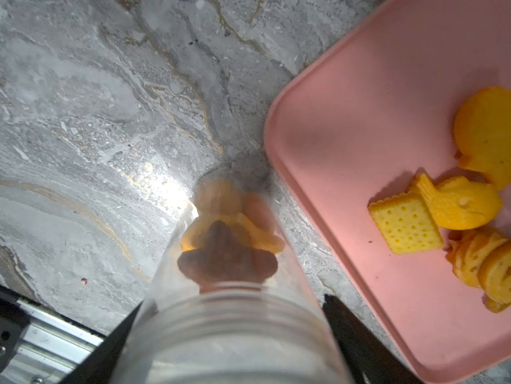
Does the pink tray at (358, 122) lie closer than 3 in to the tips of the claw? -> no
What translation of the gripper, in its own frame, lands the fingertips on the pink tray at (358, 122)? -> right 3.1 in; up 2.4 in; forward 3.4 in
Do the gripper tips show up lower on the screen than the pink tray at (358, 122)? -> yes
